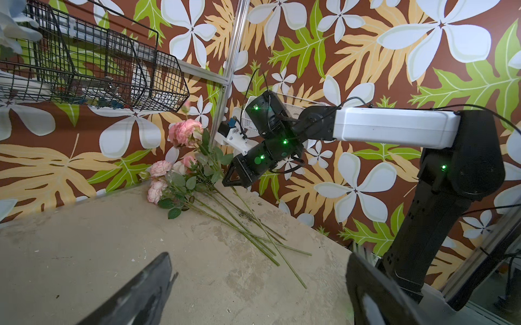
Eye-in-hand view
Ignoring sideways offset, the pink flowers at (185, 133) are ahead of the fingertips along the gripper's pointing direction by 38 centimeters.
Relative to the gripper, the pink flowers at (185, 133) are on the left.
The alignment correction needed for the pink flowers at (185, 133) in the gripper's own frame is 19 centimeters to the left and 6 centimeters down.
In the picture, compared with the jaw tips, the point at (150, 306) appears lower.
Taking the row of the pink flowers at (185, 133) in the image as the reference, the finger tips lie below it.
